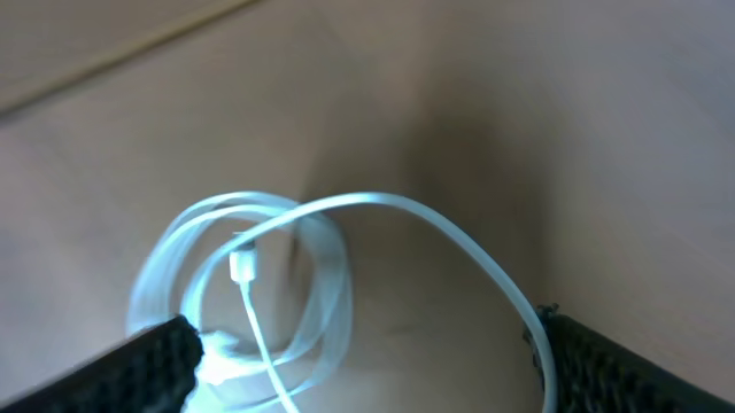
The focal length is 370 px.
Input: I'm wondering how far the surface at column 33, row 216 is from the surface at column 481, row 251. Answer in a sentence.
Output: distance from the surface at column 481, row 251 to the surface at column 33, row 216 is roughly 253 mm
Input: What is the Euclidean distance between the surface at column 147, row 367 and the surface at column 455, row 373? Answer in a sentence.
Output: The distance from the surface at column 147, row 367 to the surface at column 455, row 373 is 182 mm.
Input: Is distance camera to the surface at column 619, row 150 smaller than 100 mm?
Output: no
